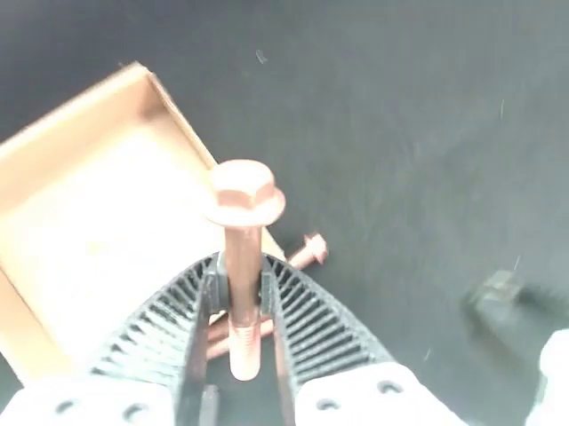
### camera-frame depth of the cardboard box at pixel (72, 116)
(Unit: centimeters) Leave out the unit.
23.4

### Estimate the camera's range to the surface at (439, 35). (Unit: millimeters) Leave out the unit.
299

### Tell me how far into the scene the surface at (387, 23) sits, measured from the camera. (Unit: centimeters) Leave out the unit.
29.9

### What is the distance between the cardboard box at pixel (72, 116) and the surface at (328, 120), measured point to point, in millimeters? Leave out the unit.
163

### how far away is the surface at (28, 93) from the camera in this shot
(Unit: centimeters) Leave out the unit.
27.9

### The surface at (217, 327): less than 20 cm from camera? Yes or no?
no

